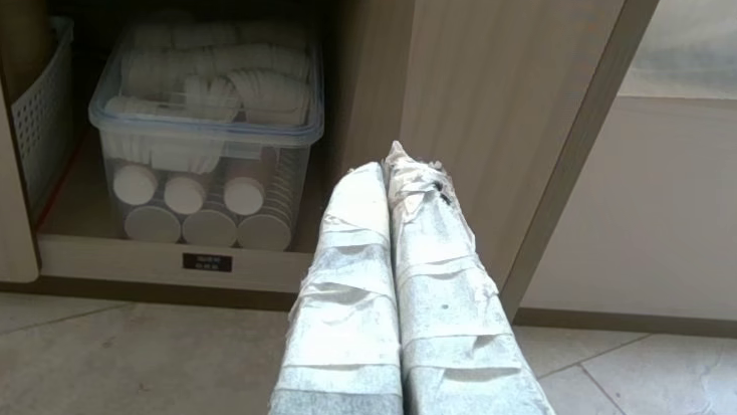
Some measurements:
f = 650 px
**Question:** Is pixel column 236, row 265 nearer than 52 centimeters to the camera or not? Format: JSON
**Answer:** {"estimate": false}

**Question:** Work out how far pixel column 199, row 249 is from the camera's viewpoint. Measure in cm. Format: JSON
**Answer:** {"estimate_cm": 89.6}

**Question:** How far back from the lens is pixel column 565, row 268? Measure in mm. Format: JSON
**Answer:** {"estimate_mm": 999}

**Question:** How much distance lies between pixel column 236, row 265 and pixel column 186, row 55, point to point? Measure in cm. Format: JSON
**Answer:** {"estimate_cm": 32.7}

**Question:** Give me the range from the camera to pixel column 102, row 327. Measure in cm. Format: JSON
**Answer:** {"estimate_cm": 90.8}

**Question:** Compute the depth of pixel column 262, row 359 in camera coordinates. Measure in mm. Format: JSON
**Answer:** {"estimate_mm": 916}

